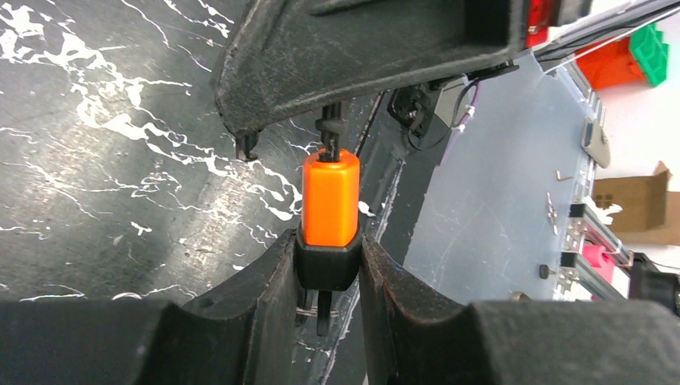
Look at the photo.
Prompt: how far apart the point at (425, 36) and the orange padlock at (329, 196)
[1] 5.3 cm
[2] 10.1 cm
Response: 1

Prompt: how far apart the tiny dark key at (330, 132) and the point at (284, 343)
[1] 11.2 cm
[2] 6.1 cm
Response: 2

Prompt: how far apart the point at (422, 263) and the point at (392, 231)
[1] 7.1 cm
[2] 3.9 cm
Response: 1

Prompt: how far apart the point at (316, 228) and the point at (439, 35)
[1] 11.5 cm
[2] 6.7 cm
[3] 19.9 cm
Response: 2

